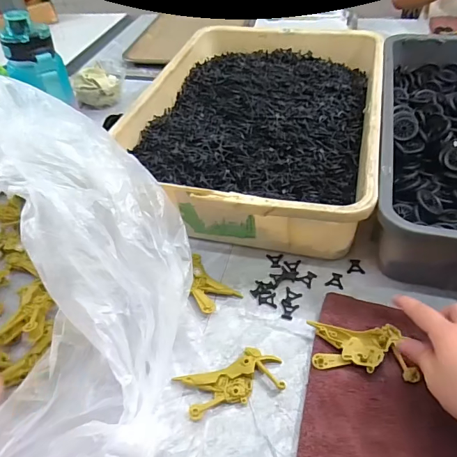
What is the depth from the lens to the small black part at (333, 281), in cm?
47.8
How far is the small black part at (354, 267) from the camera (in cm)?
49.2
